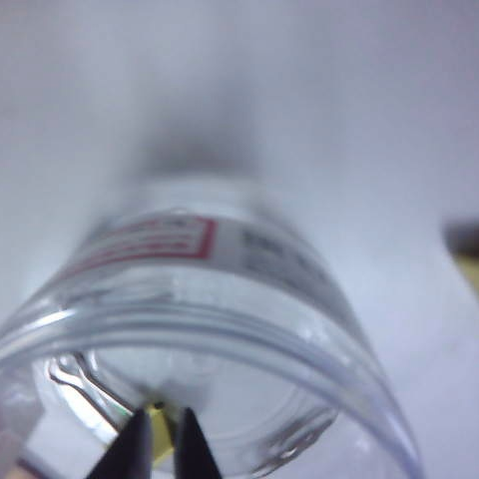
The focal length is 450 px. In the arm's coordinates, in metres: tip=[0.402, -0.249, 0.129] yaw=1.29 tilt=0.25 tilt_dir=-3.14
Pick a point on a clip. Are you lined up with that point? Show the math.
Clip: pixel (161, 435)
Where the gripper would land: (192, 326)
Offset right in the image ≈ -0.009 m
Offset up in the image ≈ -0.035 m
Image right, in the arm's axes = (cos(yaw), sin(yaw)) = (cos(1.29), sin(1.29)) = (0.277, 0.961)
Image up, in the arm's axes = (-sin(yaw), cos(yaw)) = (-0.961, 0.277)
Move = offset right * image right + offset up * image up = -0.009 * (0.277, 0.961) + (-0.035) * (-0.961, 0.277) = (0.031, -0.018) m
Goal = tip + move = (0.402, -0.249) + (0.031, -0.018) = (0.433, -0.267) m
Distance to move = sqrt(0.031^2 + (-0.018)^2) = 0.036 m
Lined up (within 0.02 m)? 0.036 >= 0.02, so no
